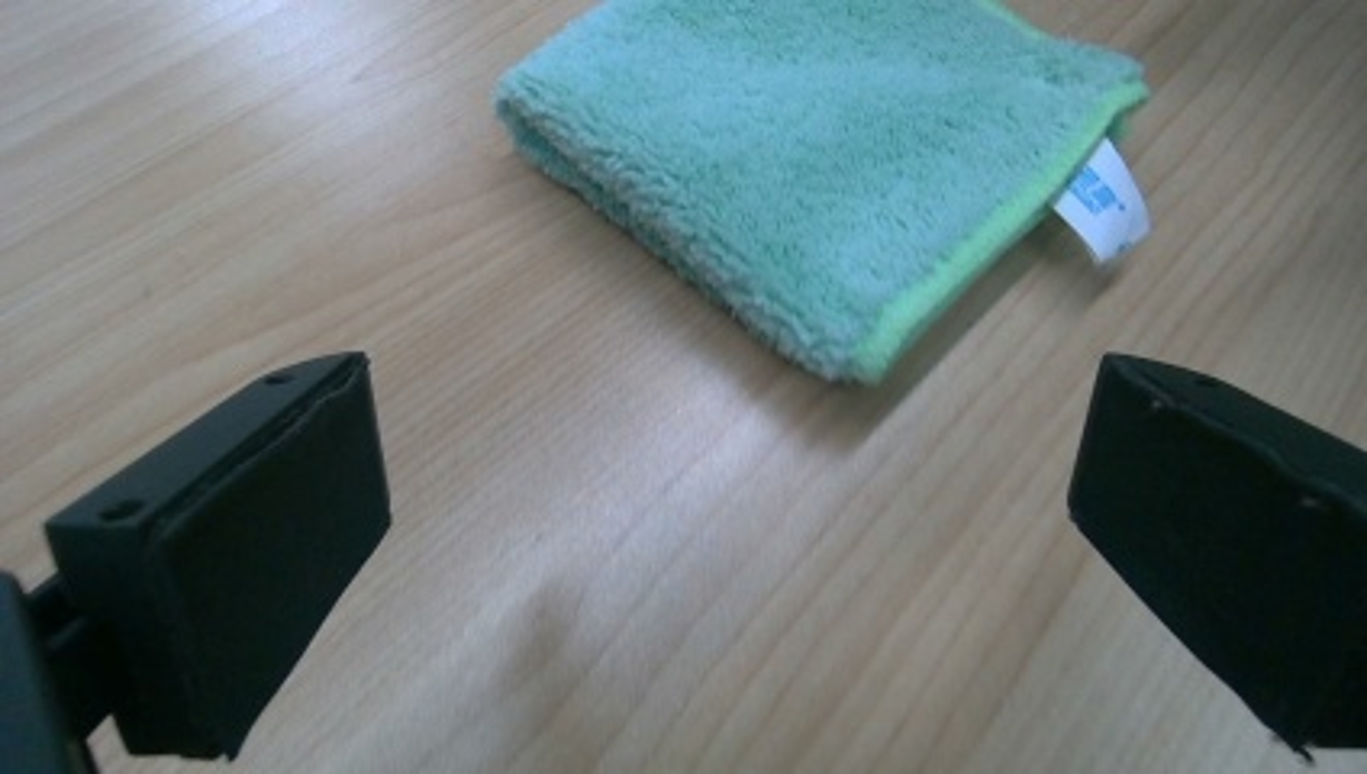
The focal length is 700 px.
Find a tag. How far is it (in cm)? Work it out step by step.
Location: (1107, 201)
Opposite edges: (1077, 171), (1137, 242)
Size in the image = sqrt((1137 - 1077)^2 + (242 - 171)^2) = 93 px
Actual size: about 2.2 cm
Distance = focal length * actual size / size in the image = 700 * 2.2 / 93 = 16.6 cm
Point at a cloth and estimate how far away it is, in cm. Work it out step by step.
Location: (823, 153)
Opposite edges: (575, 191), (1136, 191)
Size in the image = 1136 - 575 = 561 px
Actual size: about 13.7 cm
Distance = focal length * actual size / size in the image = 700 * 13.7 / 561 = 17.1 cm
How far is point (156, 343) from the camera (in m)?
0.170
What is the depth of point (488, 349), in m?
0.169
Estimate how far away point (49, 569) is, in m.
0.146
